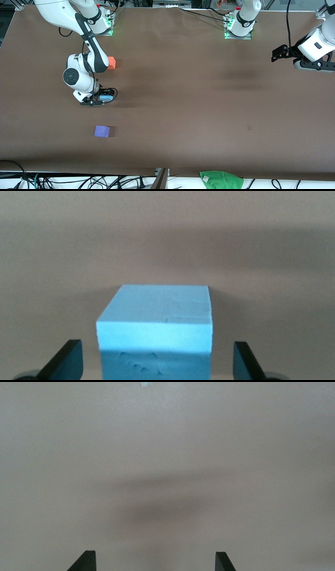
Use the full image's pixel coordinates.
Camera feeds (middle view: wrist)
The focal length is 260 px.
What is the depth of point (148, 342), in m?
0.130
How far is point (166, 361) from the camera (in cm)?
13.1
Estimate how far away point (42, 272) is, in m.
0.185
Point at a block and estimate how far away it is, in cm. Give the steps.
Location: (155, 350)
Edges: (99, 348), (211, 348)
Size in the image = 211 − 99 = 112 px
True size ≈ 5.7 cm
Depth = focal length × true size / size in the image = 260 × 5.7 / 112 = 13.2 cm
